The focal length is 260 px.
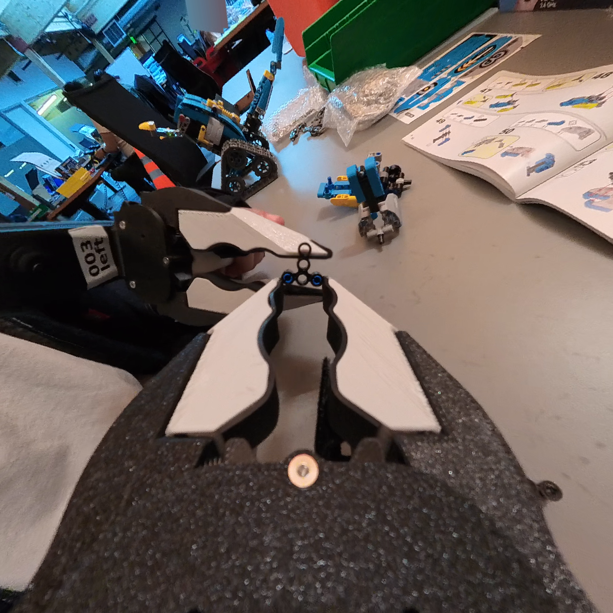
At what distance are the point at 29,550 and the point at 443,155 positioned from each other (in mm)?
474

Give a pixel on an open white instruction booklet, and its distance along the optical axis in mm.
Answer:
[530,132], 214 mm

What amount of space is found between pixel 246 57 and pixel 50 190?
108.05 inches

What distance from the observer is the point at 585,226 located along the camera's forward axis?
175 mm

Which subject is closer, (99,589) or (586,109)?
(99,589)

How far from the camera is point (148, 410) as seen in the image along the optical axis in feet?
0.220

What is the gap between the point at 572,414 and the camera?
132 millimetres

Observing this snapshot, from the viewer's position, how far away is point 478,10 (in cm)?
40.5

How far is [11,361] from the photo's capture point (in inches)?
8.40

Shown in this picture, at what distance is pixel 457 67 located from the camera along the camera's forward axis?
1.185 feet

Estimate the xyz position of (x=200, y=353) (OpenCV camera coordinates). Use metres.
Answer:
(-0.035, 0.016, 0.085)

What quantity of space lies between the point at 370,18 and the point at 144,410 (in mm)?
563

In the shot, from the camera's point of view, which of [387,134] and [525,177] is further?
[387,134]

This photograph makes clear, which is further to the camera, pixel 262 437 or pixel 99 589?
pixel 262 437

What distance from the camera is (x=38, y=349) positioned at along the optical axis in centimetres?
23.1

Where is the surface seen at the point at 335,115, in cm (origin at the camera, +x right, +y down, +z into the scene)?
(4.6, -29.9, 40.2)

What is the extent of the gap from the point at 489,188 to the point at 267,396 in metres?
0.270

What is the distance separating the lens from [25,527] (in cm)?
17.5
